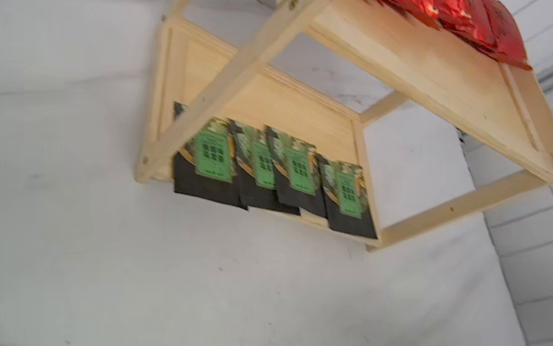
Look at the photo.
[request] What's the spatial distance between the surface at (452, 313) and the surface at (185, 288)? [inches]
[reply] 16
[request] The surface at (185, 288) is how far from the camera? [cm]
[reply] 35
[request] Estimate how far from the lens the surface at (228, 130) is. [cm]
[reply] 42
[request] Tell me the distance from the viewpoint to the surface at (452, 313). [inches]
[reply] 24
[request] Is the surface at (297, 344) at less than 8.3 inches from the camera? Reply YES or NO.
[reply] NO.
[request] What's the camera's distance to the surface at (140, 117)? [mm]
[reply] 380
